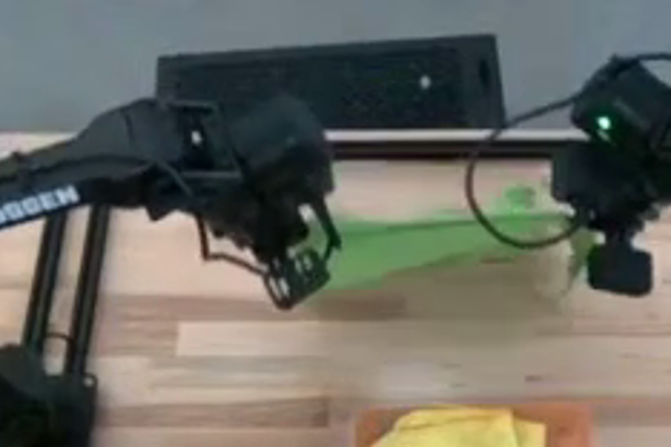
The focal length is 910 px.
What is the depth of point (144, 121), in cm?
67.6
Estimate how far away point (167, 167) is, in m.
0.672
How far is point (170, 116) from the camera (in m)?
0.687
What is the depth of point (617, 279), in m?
0.811
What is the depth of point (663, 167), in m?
0.755
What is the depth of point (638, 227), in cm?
84.8
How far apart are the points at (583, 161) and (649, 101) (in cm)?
9.8
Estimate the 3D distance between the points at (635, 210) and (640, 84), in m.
0.142
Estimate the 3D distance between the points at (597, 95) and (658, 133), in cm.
5.6
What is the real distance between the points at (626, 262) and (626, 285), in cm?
2.1
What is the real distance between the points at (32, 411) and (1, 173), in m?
0.342
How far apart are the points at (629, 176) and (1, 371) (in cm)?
61.1
